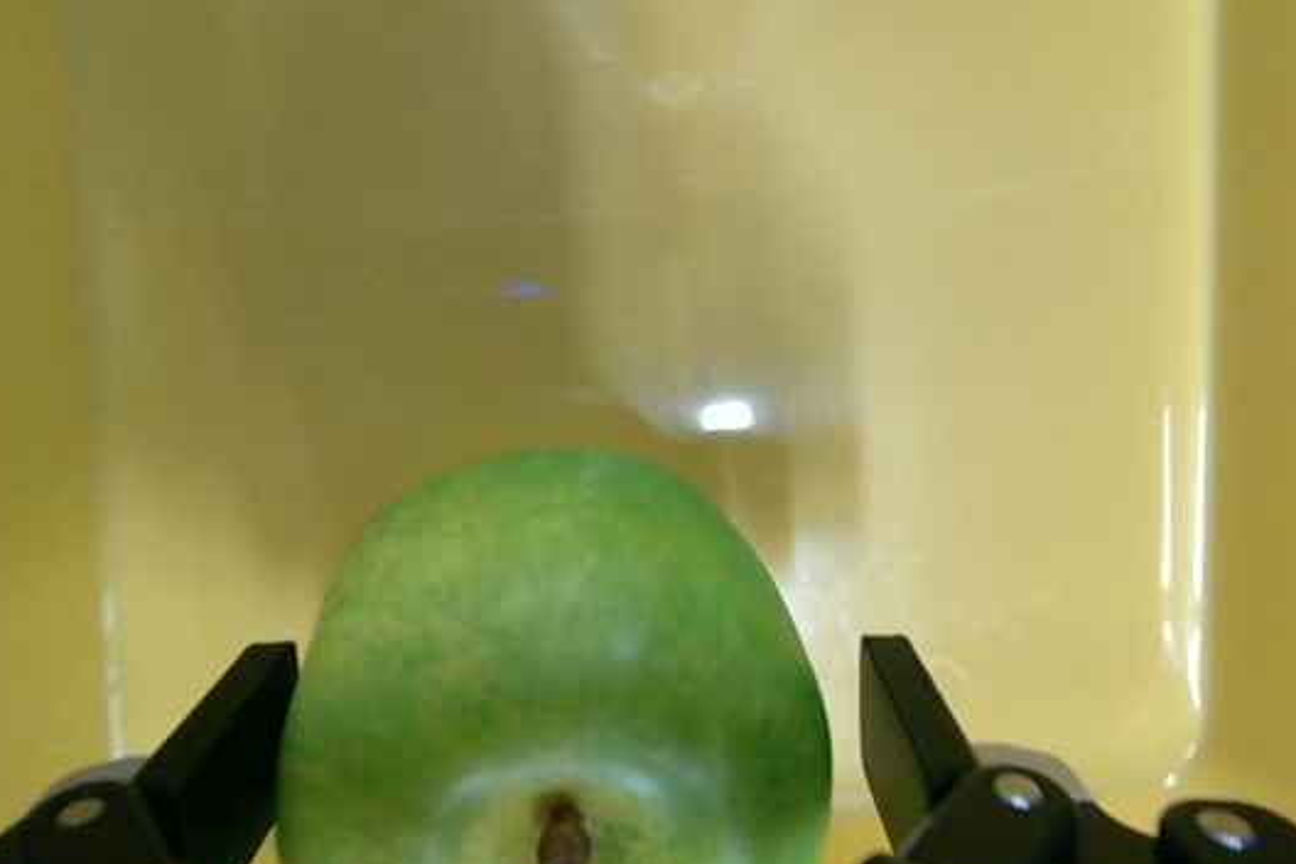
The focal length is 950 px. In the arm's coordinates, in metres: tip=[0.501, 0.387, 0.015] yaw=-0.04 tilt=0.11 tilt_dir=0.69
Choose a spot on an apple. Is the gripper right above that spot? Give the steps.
Apple: pixel (553, 686)
Spot straight below the gripper: (581, 656)
Error right in the picture ≈ -0.005 m
Error up in the picture ≈ 0.017 m (as if seen from straight overhead; perspective puts the point's pixel below the landing spot)
Picture right, in the arm's axes = (cos(yaw), sin(yaw)) = (cos(-0.04), sin(-0.04)) = (0.999, -0.040)
Picture up, in the arm's axes = (-sin(yaw), cos(yaw)) = (0.040, 0.999)
Move = error right × picture right + error up × picture up = -0.005 × (0.999, -0.040) + 0.017 × (0.040, 0.999) = (-0.004, 0.017) m
Goal = tip + move = (0.501, 0.387) + (-0.004, 0.017) = (0.497, 0.404) m
Length of the move = √((-0.004)² + 0.017²) = 0.017 m
Lined up (within 0.02 m)? 0.017 < 0.02, so yes
